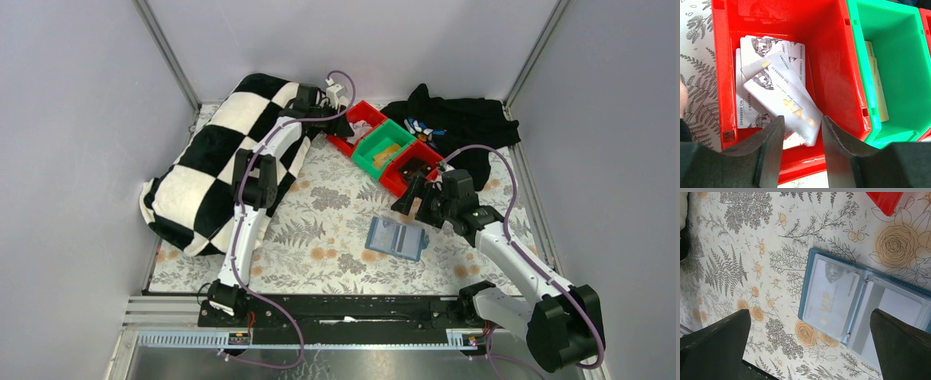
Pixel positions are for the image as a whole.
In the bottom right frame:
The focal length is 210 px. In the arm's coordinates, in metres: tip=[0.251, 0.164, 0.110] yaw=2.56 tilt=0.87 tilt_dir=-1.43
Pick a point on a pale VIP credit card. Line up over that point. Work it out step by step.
Pale VIP credit card: at (828, 297)
Going straight down, the gripper lands at: (865, 286)
Gap right in the image ~ -0.045 m
Gap up in the image ~ -0.021 m
Image right, in the arm's axes = (cos(yaw), sin(yaw)) = (cos(2.56), sin(2.56)) = (-0.836, 0.549)
Image up, in the arm's axes = (-sin(yaw), cos(yaw)) = (-0.549, -0.836)
Move = gap right * image right + gap up * image up = -0.045 * (-0.836, 0.549) + (-0.021) * (-0.549, -0.836) = (0.049, -0.007) m
Goal = tip + move = (0.251, 0.164) + (0.049, -0.007) = (0.300, 0.157) m
Length of the move = sqrt(0.049**2 + (-0.007)**2) = 0.049 m
Lined up before the move (within 0.02 m)? 0.049 >= 0.02, so no
